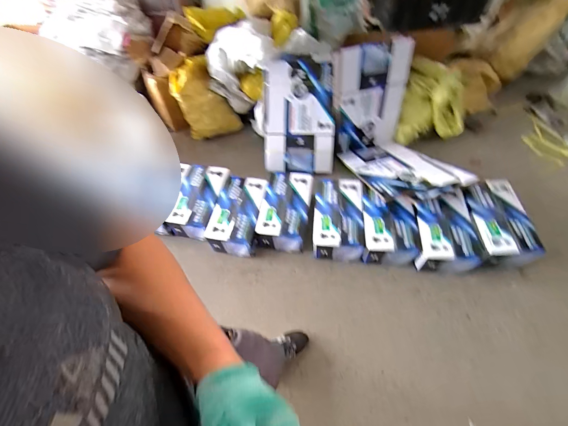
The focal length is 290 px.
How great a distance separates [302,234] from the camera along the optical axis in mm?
1447

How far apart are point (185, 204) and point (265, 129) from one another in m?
0.649

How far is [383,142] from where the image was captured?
1.947 meters

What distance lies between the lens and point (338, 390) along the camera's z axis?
3.798 ft

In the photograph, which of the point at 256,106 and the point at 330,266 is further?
the point at 256,106

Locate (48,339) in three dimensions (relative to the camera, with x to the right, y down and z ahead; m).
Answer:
(-0.145, 0.078, 0.178)

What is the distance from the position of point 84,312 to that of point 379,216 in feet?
4.608

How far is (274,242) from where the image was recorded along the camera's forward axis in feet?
4.894

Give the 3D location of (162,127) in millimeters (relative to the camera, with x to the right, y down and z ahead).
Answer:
(-947, -667, 2234)

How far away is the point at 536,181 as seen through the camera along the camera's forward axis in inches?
69.11

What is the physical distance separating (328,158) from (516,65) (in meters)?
1.571

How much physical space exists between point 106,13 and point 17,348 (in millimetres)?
2241

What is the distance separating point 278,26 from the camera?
1.858 meters

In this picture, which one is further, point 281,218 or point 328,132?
point 328,132

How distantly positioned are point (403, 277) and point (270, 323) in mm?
682

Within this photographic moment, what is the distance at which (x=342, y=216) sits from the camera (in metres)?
1.462

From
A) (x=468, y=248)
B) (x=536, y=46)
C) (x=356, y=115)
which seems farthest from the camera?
(x=536, y=46)

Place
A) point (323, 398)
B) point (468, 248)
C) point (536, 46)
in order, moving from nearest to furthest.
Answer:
point (323, 398) < point (468, 248) < point (536, 46)

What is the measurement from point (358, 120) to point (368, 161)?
10.09 inches

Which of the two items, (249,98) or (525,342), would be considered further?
(249,98)

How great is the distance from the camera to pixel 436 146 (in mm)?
2027

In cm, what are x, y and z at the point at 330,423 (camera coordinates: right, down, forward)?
(17.7, 80.5, 110.1)

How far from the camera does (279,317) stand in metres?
1.349
